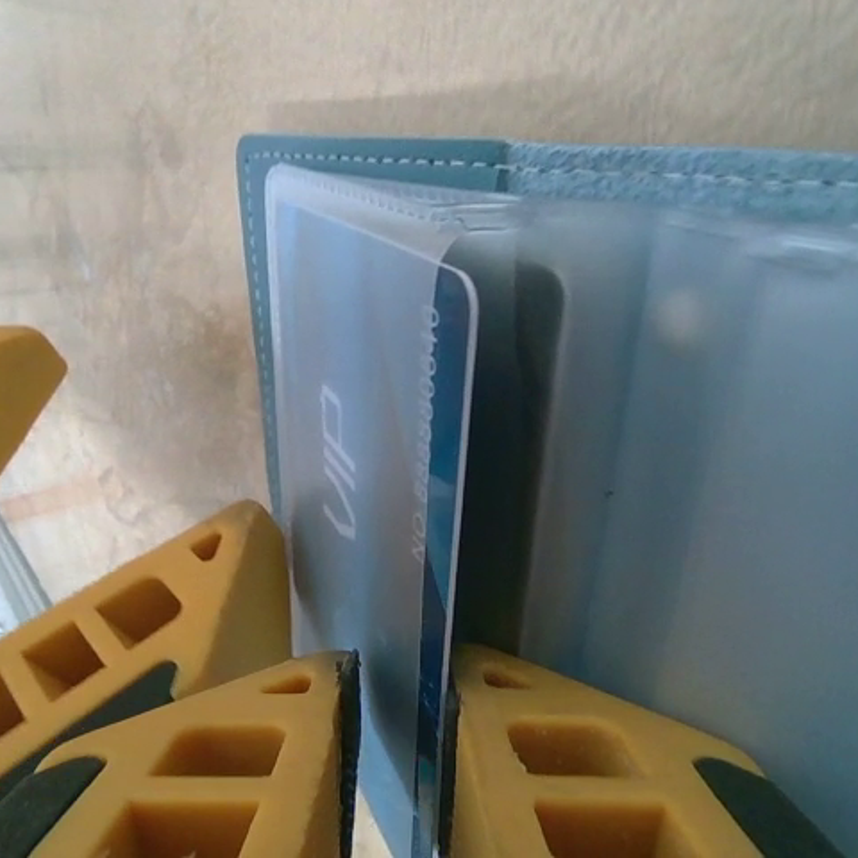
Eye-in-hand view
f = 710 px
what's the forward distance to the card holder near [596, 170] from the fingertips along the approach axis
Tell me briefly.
Approx. 0.008m.
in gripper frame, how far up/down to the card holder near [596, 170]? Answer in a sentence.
Shift 0.063m up.
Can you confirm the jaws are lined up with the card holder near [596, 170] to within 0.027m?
nope
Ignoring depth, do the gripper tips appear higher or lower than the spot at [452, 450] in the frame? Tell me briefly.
In the frame, the gripper tips appear lower than the spot at [452, 450].
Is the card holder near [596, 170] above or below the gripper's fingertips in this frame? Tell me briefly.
The card holder near [596, 170] appears above the gripper's fingertips in the frame.
